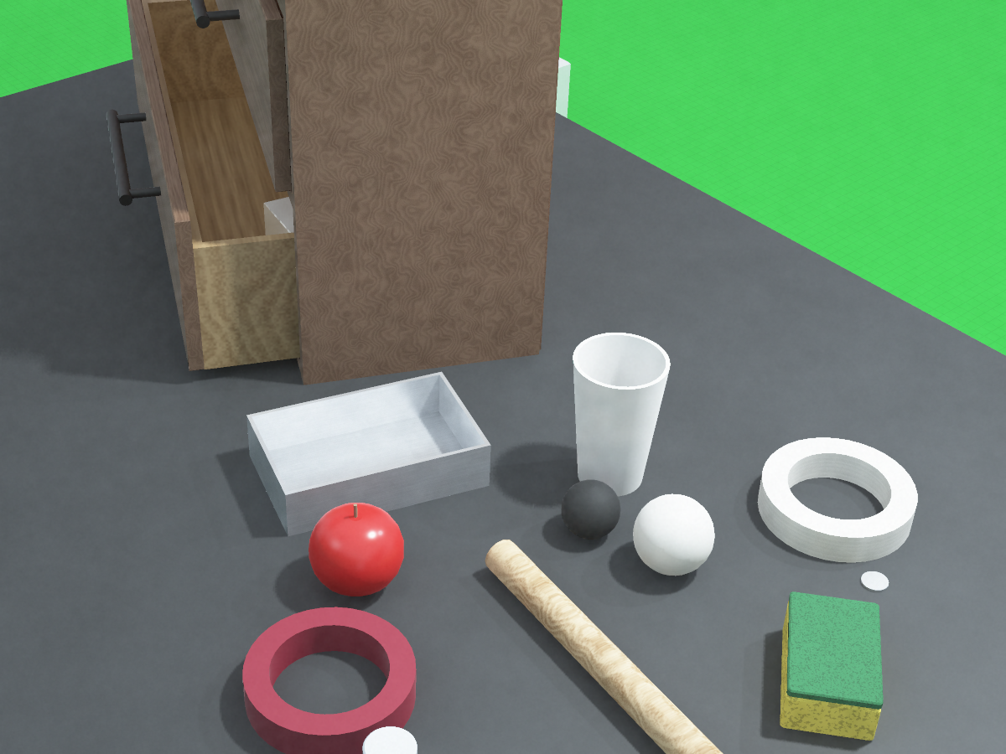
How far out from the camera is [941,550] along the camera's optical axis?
1.14 meters

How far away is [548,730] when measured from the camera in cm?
98.8

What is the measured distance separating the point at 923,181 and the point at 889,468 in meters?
2.44

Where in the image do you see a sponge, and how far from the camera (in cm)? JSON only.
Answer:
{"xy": [831, 666], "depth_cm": 99.2}

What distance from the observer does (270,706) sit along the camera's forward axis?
0.96 meters

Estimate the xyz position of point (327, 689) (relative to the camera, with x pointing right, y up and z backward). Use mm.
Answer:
(-113, -201, -1009)

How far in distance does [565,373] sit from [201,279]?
1.002 ft

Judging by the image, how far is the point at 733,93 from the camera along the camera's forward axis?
3789mm

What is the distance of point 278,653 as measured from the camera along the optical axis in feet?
3.30

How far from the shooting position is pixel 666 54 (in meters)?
3.96

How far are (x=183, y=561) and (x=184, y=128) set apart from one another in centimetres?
62.4

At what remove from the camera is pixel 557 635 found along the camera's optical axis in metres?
1.04

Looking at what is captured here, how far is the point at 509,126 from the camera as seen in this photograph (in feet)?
3.87

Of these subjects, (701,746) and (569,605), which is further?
(569,605)

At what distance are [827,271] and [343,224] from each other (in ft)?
1.60

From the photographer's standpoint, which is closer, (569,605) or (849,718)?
(849,718)

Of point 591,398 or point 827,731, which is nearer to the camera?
point 827,731

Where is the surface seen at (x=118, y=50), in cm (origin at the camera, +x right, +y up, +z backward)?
(-94.5, 80.2, -385.6)
